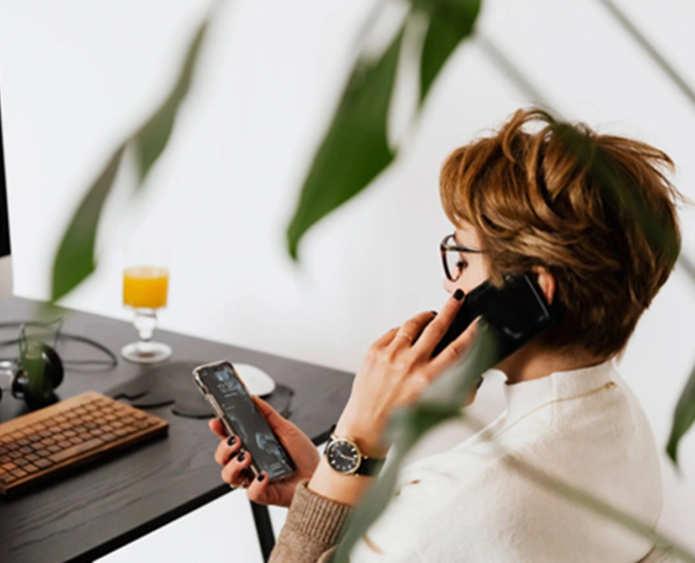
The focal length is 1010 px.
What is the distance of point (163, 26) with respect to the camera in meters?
2.28

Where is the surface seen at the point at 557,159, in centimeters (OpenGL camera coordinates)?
(19, 11, -91)

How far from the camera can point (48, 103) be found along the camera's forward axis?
2.49 metres

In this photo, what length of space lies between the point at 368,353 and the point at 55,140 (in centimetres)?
173

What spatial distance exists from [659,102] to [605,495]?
3.24 feet

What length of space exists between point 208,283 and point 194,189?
0.22 meters

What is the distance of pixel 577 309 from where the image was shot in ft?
3.16

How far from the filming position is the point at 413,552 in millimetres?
885

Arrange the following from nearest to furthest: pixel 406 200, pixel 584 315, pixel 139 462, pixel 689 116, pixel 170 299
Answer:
pixel 584 315
pixel 139 462
pixel 689 116
pixel 406 200
pixel 170 299

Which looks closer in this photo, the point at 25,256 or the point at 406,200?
the point at 406,200

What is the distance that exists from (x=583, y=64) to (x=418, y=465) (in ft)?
3.44

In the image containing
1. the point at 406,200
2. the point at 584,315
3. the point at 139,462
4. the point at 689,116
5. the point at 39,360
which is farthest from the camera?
the point at 406,200

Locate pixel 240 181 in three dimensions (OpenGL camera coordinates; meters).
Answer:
(-0.24, 0.22, -2.23)

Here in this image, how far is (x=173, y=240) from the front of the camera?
7.83 ft

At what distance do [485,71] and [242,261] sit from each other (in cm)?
72

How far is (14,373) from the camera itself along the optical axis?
5.07 ft

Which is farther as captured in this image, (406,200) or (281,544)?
(406,200)

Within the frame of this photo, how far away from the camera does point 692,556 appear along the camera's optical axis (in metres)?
0.27

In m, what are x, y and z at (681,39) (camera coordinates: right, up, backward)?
(0.57, 0.41, -1.71)

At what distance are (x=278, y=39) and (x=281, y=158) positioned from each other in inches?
9.9

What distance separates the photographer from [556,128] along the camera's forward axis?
0.22 m

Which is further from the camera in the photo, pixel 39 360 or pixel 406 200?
pixel 406 200

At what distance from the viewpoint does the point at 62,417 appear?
1.39m
